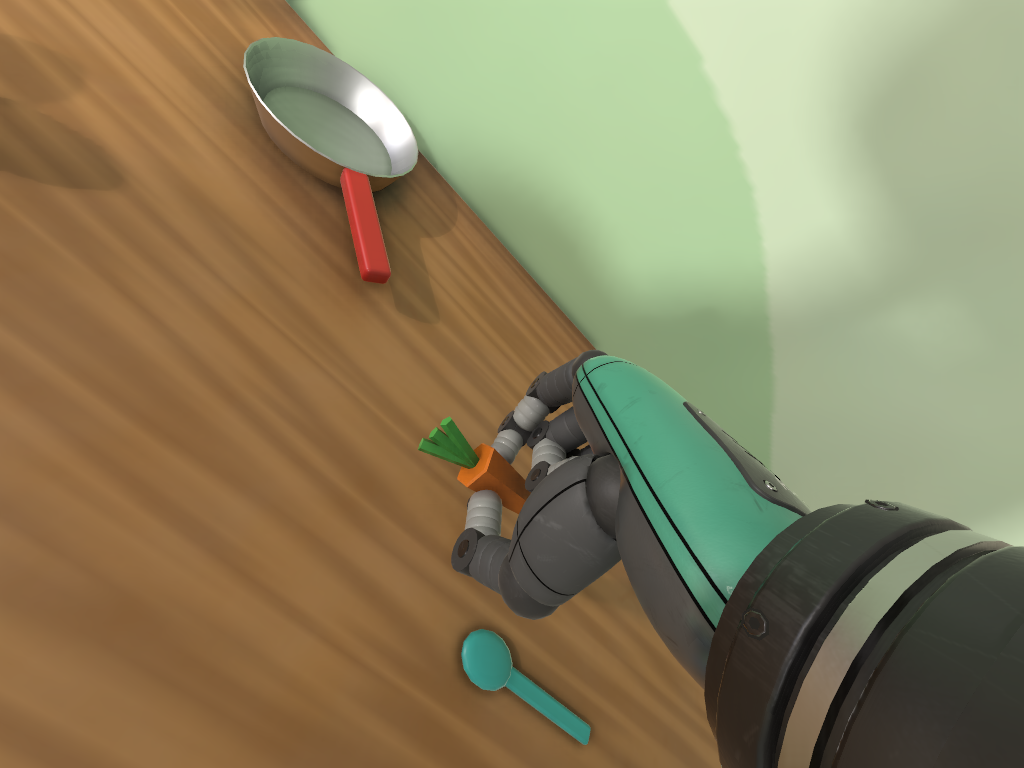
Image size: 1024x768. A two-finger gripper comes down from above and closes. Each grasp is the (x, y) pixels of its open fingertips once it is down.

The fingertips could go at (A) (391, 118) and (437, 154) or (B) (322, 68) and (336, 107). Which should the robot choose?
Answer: B

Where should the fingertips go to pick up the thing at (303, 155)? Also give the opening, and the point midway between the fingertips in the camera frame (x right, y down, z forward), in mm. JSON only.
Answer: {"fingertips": [[249, 167], [301, 125]], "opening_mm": 62, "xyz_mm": [-146, -149, 230]}

